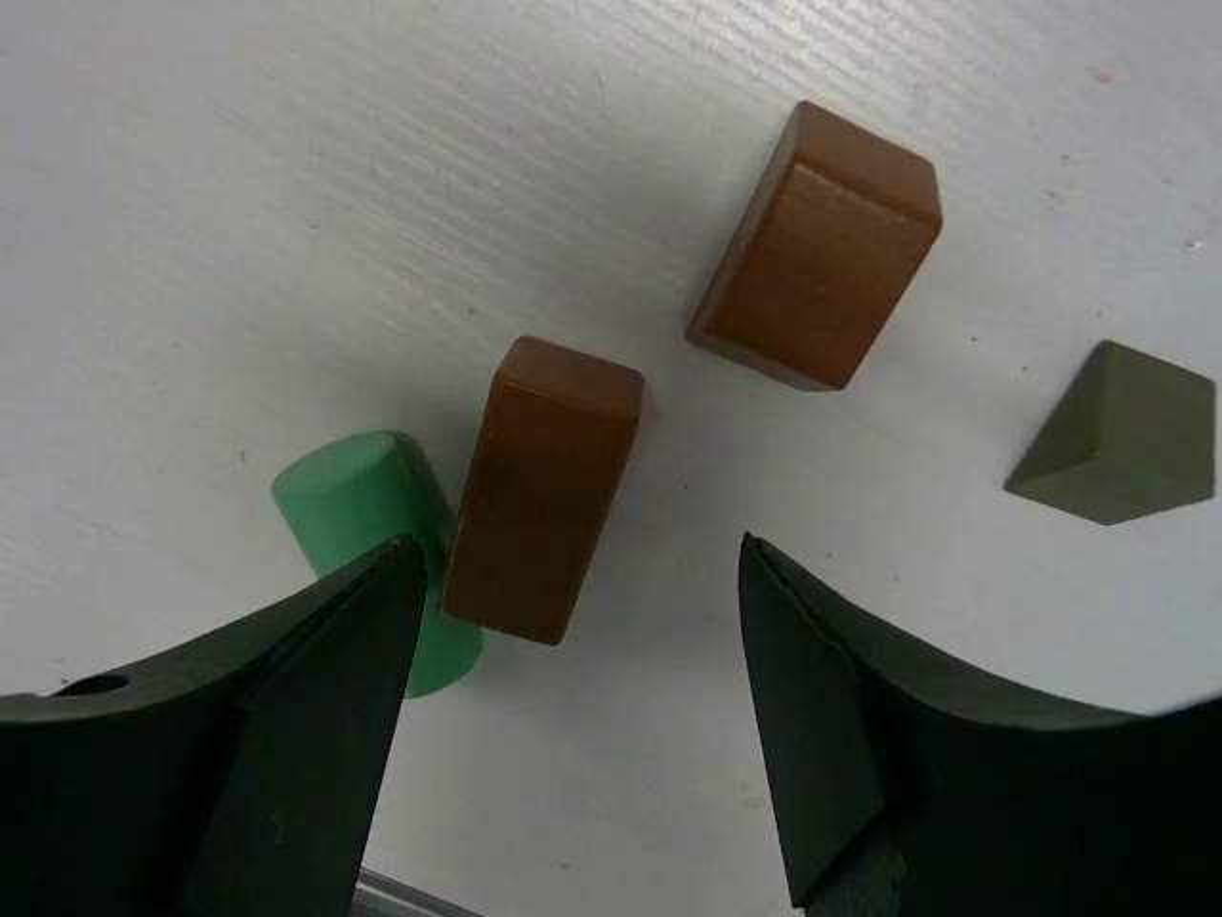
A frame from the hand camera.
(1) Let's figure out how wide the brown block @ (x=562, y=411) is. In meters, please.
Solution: Approx. 0.029 m
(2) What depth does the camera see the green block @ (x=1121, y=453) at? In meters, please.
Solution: Approx. 0.152 m
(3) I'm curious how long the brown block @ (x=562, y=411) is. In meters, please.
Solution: Approx. 0.064 m
